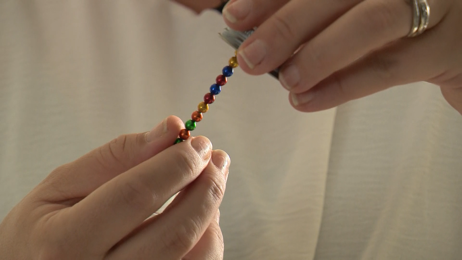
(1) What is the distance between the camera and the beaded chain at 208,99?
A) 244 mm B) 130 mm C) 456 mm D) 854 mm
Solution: A)
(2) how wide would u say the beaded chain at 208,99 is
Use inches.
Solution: 0.2 in.
